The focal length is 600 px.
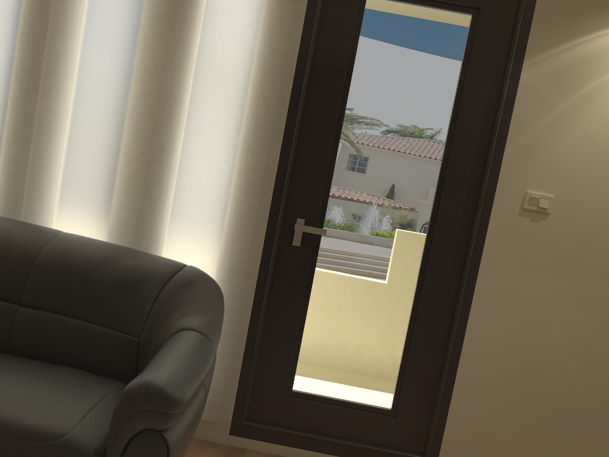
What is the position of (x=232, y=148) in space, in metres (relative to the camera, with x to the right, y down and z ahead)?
(-0.33, -0.37, 2.76)

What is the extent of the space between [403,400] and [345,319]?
1.56 feet

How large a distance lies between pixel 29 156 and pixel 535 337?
99.1 inches

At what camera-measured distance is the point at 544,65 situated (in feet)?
8.84

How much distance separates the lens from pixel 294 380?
9.56 feet

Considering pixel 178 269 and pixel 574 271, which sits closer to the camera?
pixel 178 269

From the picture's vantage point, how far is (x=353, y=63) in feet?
9.07

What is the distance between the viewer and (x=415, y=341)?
9.32 feet

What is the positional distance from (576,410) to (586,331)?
38 cm

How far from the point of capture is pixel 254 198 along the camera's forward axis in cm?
278

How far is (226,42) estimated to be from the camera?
8.94 ft

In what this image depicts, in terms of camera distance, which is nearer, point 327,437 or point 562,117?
point 562,117

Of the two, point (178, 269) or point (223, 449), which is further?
point (223, 449)

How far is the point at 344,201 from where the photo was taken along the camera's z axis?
9.30 ft

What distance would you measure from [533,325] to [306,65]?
1609 millimetres

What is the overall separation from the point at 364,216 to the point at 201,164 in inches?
31.6

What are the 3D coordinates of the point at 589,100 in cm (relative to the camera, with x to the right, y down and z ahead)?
(129, -58, 270)

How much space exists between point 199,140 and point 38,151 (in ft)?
2.51

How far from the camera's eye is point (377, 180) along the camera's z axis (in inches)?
111

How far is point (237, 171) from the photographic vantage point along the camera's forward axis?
9.09 ft

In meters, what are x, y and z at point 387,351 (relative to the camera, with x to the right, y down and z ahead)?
(0.40, 0.59, 2.89)
